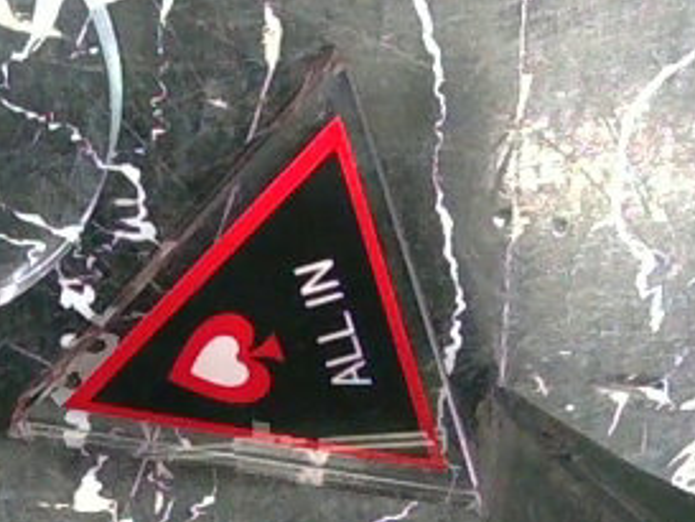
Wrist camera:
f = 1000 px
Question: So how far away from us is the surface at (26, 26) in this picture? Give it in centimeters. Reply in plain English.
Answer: In camera coordinates, the surface at (26, 26) has a depth of 12 cm.

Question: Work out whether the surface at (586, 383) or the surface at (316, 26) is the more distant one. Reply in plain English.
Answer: Measured from the camera, the farther of the surface at (586, 383) and the surface at (316, 26) is the surface at (586, 383).

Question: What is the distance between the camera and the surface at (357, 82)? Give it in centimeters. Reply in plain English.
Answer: Along the camera's viewing axis, the surface at (357, 82) is 13 cm out.

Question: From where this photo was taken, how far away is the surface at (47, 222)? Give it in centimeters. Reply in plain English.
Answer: The camera's distance to the surface at (47, 222) comes out to 13 cm.

